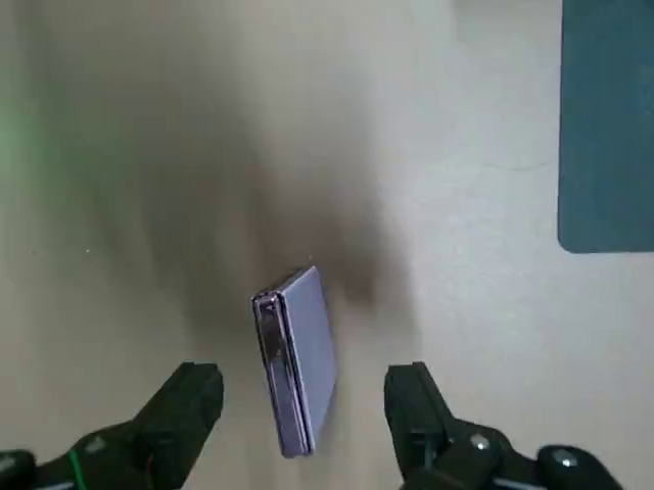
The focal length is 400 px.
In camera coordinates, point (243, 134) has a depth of 24.5 cm.
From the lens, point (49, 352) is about 28.0 cm away.
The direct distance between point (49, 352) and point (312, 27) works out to 28.4 cm.
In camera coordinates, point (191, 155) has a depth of 25.1 cm.
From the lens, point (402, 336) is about 24.6 cm away.
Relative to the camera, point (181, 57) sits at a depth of 24.5 cm.
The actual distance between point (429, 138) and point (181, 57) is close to 16.2 cm.
